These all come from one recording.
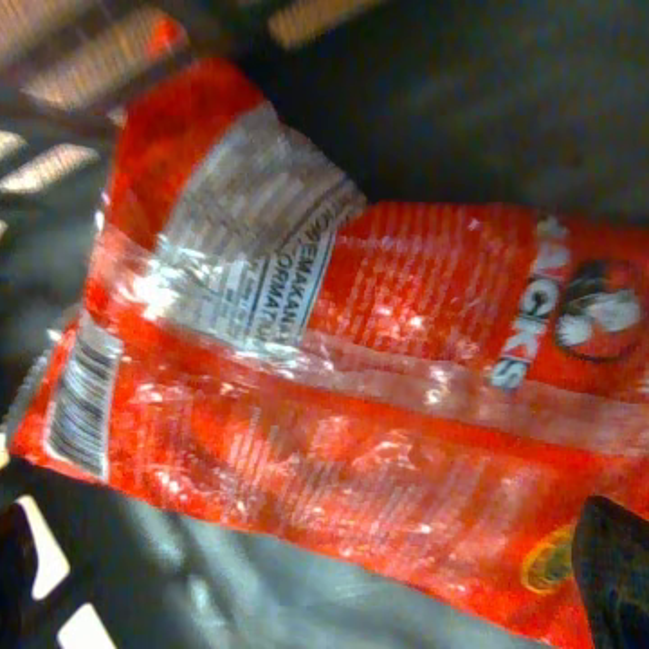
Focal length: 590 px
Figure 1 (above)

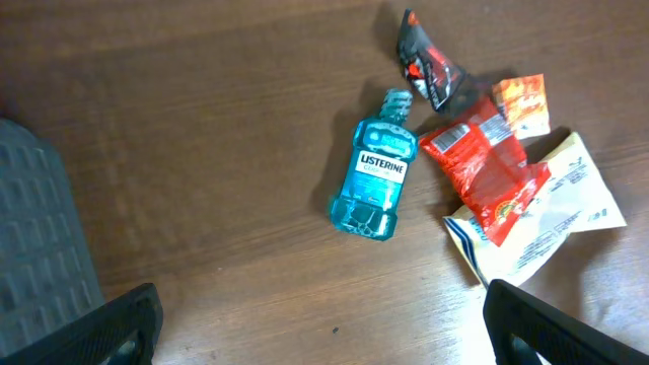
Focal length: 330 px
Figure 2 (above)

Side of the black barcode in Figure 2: right.
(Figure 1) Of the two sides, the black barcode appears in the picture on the left.
